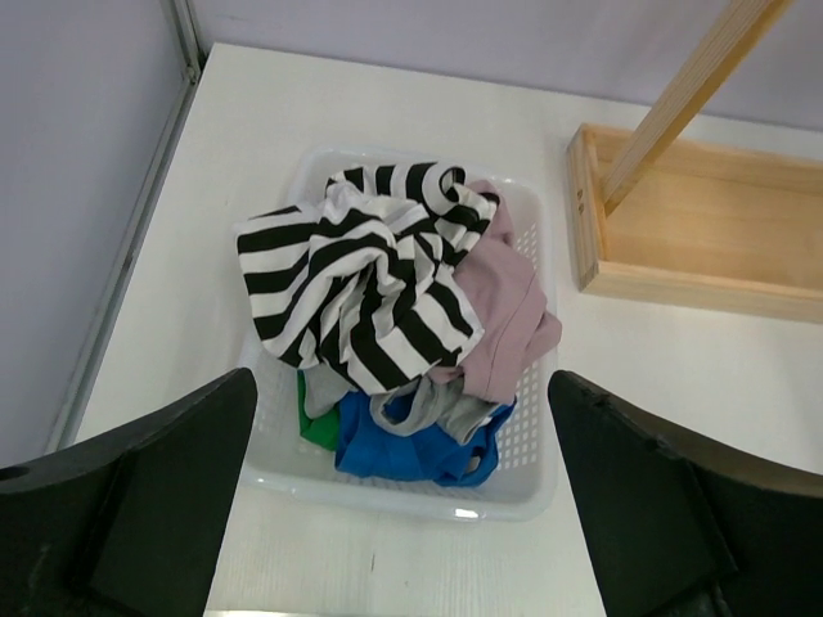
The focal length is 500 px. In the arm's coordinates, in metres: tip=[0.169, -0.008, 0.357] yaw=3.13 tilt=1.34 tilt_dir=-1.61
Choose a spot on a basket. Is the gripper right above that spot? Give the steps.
Basket: pixel (385, 495)
Spot straight below the gripper: (366, 491)
Gap right in the picture ≈ 0.015 m
Gap up in the picture ≈ -0.003 m
Picture right, in the arm's axes = (cos(yaw), sin(yaw)) = (cos(3.13), sin(3.13)) = (-1.000, 0.012)
Picture up, in the arm's axes = (-sin(yaw), cos(yaw)) = (-0.012, -1.000)
Move = gap right * picture right + gap up * picture up = 0.015 * (-1.000, 0.012) + (-0.003) * (-0.012, -1.000) = (-0.015, 0.003) m
Target = tip + move = (0.169, -0.008) + (-0.015, 0.003) = (0.154, -0.005) m
Length of the move = sqrt((-0.015)^2 + 0.003^2) = 0.015 m
Lined up (within 0.02 m)? 0.015 < 0.02, so yes
